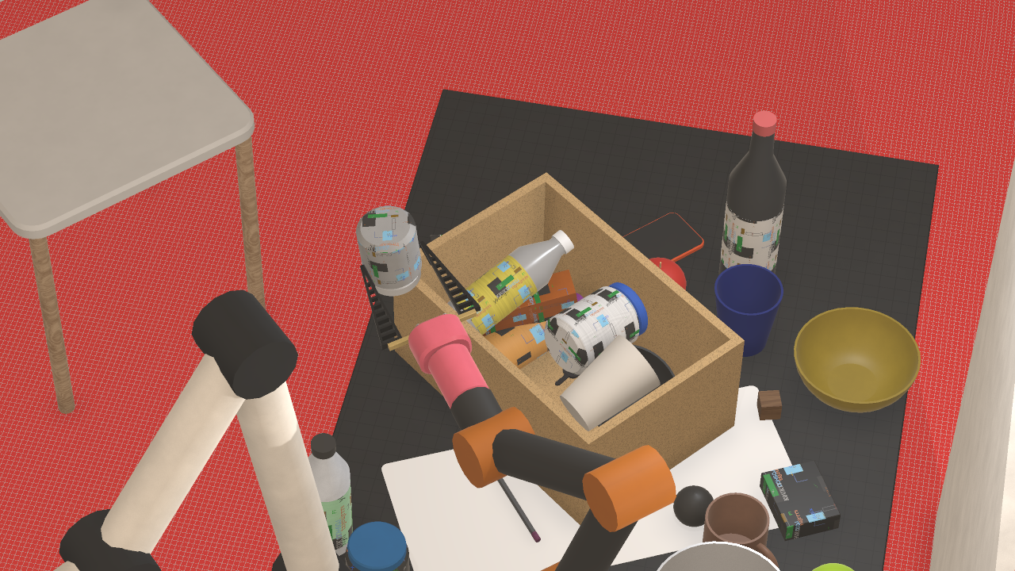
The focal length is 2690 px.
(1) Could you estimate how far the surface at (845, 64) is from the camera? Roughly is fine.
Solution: 17 feet.
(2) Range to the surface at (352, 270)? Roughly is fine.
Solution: 16 feet.
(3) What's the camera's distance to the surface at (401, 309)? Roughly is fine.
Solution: 11 feet.
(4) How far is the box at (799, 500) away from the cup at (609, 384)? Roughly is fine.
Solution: 1 foot.
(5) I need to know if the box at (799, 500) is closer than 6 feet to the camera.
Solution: No.
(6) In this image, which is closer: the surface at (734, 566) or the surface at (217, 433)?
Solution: The surface at (217, 433).
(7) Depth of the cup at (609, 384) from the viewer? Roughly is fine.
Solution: 11 feet.
